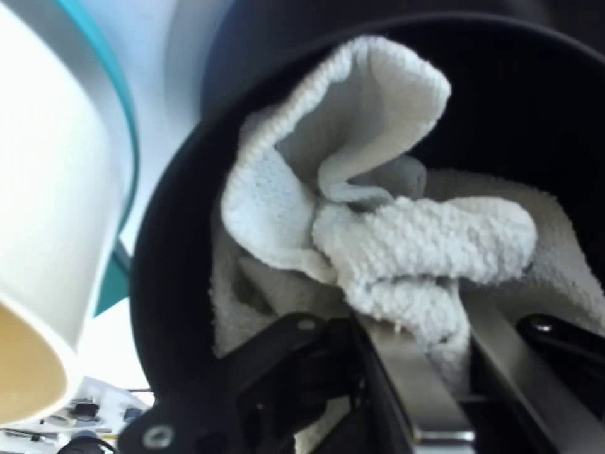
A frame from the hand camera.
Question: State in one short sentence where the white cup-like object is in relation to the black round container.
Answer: The white cup-like object is next to the black round container, on its left.

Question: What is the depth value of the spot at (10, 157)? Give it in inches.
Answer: 3.7 in

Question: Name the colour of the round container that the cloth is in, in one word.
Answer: Black

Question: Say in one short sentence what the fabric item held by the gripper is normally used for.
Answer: It is normally used for wiping or drying things.

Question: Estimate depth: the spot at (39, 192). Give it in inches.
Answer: 3.9 in

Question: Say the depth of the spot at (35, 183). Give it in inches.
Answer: 3.8 in

